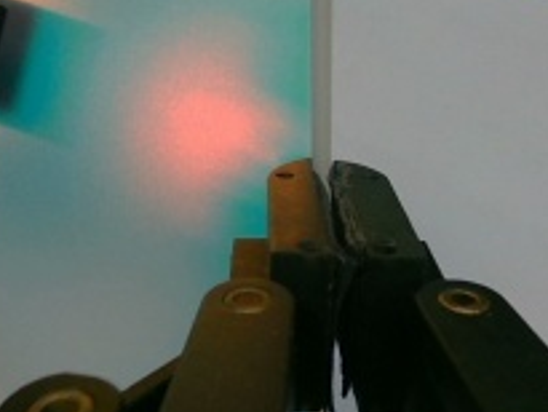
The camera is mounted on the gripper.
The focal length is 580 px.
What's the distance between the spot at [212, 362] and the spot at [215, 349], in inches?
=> I'd say 0.1 in.
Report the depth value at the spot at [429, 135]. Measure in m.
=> It's roughly 0.270 m from the lens.
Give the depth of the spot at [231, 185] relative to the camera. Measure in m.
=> The depth is 0.140 m.
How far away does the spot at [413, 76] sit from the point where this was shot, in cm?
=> Looks like 29.4 cm.
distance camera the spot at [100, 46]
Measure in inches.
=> 5.2 in.
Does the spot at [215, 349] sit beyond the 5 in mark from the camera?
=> no
